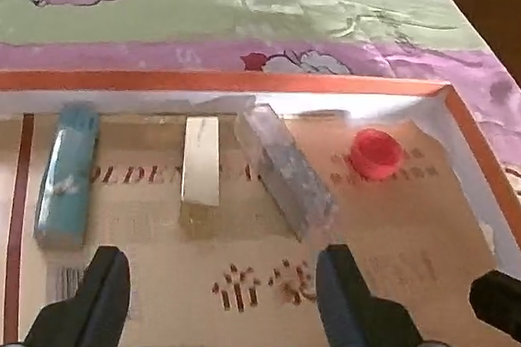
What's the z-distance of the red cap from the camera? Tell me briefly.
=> Roughly 0.279 m from the viewpoint.
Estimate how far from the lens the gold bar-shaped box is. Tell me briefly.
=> Maybe 0.239 m.
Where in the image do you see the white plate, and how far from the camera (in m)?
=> I can't answer that: there isn't a white plate in the photo.
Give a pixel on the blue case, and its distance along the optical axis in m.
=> (68, 181), 0.226 m
